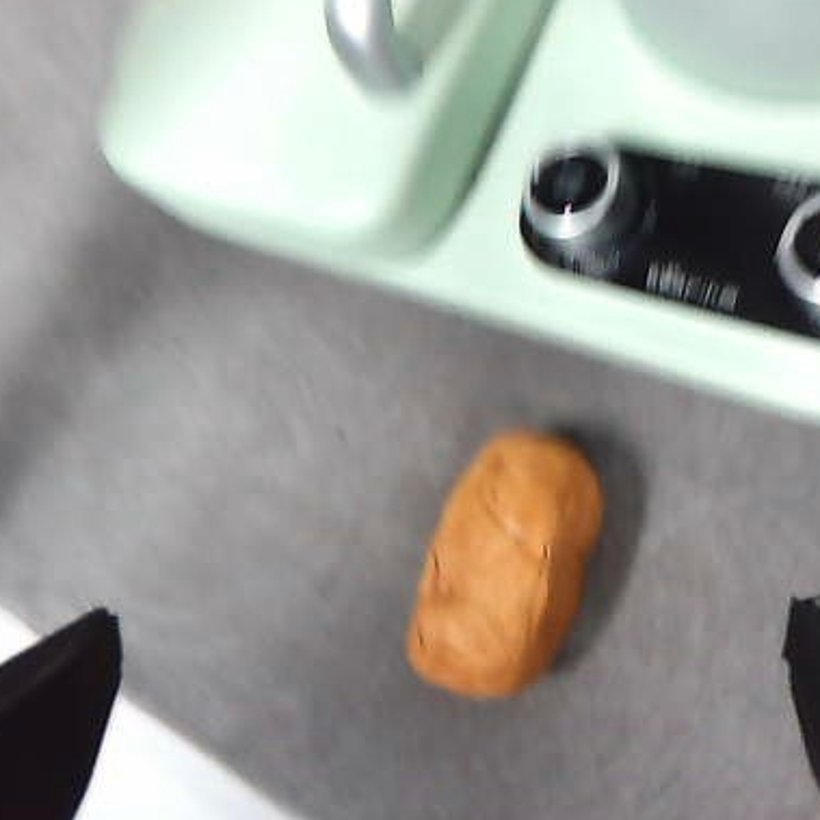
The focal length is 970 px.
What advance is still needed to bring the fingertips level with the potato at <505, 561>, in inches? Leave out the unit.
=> 6.8
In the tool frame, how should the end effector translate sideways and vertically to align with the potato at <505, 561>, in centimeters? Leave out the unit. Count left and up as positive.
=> [-1.7, -9.0]
